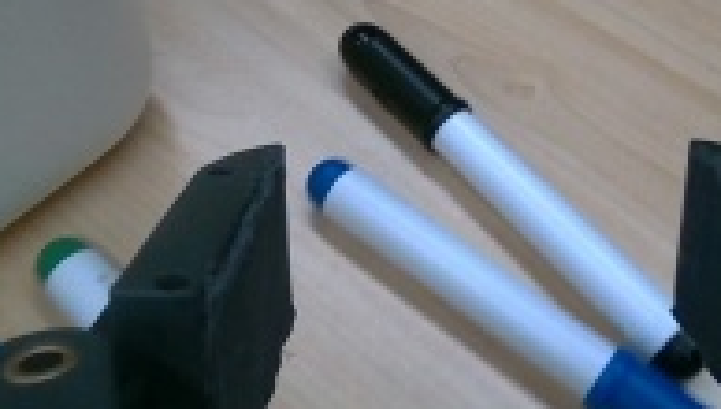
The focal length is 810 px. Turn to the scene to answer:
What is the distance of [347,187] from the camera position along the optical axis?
0.21 metres

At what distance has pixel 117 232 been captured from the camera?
0.727 feet

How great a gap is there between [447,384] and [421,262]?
0.03 meters

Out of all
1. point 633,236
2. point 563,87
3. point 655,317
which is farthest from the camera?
point 563,87

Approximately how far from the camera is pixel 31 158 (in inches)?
7.92

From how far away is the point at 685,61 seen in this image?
250 millimetres

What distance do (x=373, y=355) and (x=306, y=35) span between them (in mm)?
109

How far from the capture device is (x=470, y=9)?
263 millimetres

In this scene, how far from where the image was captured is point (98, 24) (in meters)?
0.19

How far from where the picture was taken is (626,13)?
10.31 inches

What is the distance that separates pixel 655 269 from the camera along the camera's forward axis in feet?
0.69

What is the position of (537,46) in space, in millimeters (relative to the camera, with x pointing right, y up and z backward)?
(57, 51, -254)

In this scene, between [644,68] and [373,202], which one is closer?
[373,202]

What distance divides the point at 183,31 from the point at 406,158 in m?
0.09

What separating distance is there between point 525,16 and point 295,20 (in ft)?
0.25

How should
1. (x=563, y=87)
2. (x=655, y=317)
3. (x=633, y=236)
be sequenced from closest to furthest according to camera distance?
(x=655, y=317) < (x=633, y=236) < (x=563, y=87)

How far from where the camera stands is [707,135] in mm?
235

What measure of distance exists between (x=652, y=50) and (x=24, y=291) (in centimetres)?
19.7

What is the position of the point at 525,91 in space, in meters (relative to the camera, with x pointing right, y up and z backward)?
(0.051, 0.035, -0.245)

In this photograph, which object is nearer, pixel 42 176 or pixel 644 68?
pixel 42 176

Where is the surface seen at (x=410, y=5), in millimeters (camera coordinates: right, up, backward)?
(17, 66, -265)

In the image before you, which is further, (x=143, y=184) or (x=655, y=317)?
(x=143, y=184)

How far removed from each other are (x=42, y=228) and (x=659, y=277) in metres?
0.17
